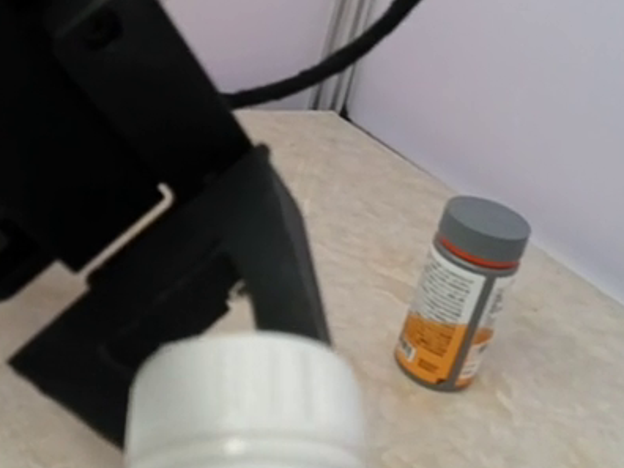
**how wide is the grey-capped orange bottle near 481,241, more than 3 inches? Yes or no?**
No

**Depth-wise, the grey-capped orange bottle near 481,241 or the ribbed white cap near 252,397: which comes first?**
The ribbed white cap

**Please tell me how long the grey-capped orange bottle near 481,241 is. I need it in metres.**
Approx. 0.117 metres

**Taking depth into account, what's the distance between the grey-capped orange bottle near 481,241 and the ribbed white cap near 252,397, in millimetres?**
Approx. 367 millimetres

